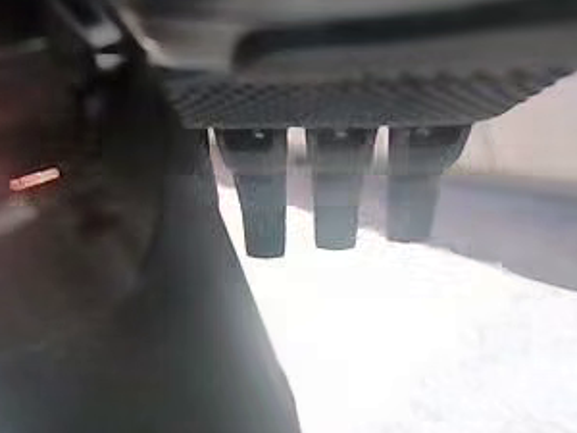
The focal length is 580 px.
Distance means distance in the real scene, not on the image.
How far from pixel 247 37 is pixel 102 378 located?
0.037 metres

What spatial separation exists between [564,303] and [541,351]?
87 millimetres

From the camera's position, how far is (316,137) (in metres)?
0.105

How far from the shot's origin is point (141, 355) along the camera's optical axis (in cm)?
6.1

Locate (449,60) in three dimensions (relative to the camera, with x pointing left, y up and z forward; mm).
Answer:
(-16, 15, 60)

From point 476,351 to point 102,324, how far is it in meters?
0.690

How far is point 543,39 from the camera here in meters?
0.057

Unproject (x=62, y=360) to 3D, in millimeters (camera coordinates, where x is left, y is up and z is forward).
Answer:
(23, -15, 58)

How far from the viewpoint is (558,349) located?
2.093ft

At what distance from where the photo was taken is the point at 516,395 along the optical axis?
0.603 meters

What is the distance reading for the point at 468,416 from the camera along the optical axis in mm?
606

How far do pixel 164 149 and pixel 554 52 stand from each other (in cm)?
3.9

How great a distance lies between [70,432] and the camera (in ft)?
0.200

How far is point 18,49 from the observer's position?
0.185 feet

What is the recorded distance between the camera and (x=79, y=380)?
2.34 inches

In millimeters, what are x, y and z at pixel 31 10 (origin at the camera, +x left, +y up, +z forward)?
(24, 19, 56)

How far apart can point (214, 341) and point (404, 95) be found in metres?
0.037

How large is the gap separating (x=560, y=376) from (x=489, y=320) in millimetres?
132
